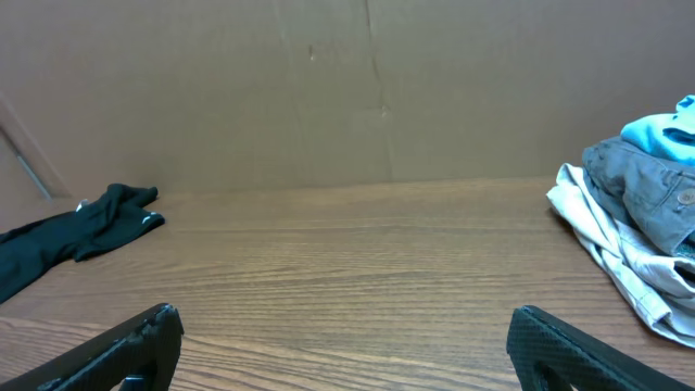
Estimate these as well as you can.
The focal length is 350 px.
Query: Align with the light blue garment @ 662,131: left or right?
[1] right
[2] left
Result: 1
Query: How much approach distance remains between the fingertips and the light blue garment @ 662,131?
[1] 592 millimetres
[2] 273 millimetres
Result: 2
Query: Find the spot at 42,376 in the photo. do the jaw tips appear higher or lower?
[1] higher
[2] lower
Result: 1
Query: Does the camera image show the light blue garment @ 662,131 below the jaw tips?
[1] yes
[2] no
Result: 2
